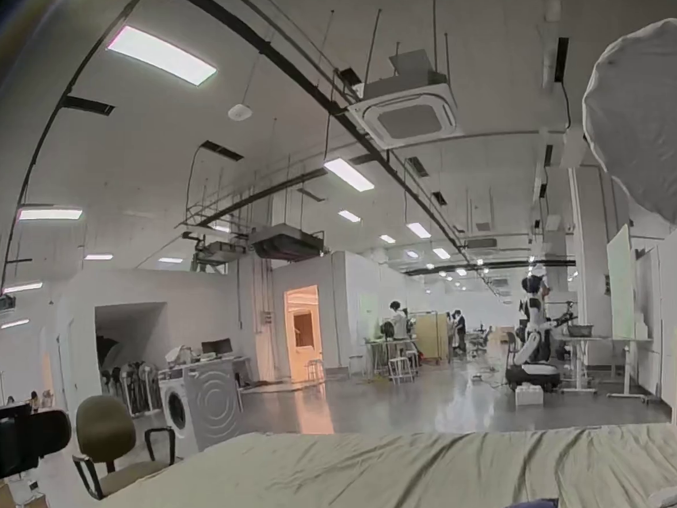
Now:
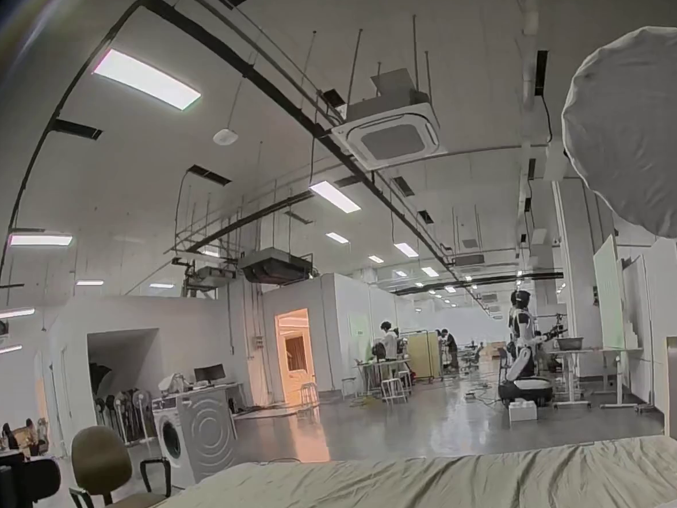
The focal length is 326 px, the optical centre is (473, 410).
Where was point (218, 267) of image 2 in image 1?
[229, 242]
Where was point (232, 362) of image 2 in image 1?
[240, 337]
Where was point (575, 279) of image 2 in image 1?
[588, 267]
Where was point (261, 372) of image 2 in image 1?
[268, 347]
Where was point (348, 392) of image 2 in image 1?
[355, 369]
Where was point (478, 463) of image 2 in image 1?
[485, 440]
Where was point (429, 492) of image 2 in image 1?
[435, 465]
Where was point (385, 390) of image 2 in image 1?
[392, 369]
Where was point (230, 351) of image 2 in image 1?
[238, 326]
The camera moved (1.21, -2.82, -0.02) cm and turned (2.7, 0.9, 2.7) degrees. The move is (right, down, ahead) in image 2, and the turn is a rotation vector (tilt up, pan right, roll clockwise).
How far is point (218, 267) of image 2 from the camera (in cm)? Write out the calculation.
Match in image 1: (229, 242)
Lens distortion: too large to triangulate
Depth ~ 562.1 cm
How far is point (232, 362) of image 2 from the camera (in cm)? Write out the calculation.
Match in image 1: (240, 337)
Lens distortion: too large to triangulate
Depth ~ 651.3 cm
